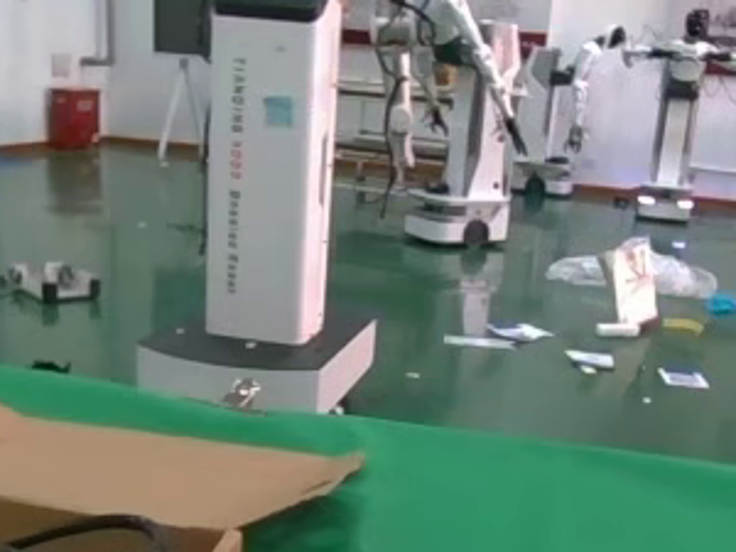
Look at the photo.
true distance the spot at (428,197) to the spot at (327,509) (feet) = 16.9
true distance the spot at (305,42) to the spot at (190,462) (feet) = 6.5
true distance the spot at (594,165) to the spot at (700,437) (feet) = 13.5
